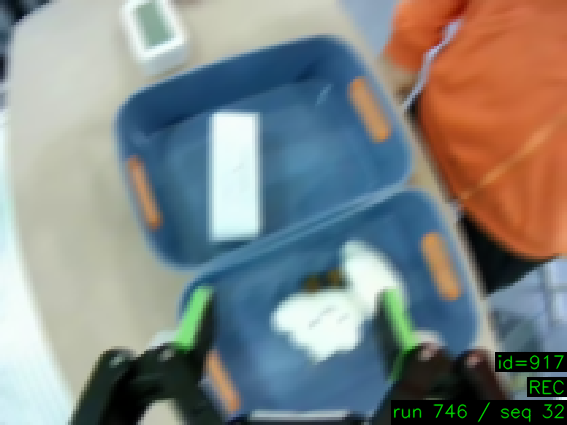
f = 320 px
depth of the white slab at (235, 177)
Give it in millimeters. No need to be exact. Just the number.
302

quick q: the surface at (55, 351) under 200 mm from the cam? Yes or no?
no

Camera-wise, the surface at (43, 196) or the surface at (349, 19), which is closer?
surface at (43, 196)

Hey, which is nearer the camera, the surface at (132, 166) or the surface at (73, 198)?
surface at (132, 166)

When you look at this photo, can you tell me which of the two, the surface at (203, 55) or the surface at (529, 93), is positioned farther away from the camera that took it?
surface at (203, 55)

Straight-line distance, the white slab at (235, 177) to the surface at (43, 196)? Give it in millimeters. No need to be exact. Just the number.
294

